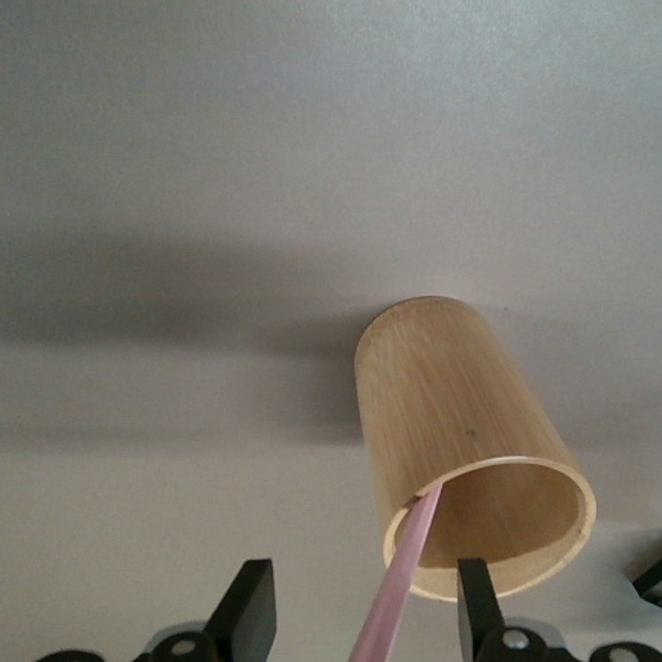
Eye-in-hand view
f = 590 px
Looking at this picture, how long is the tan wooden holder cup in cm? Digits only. 14.1
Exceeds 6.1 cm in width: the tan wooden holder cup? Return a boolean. True
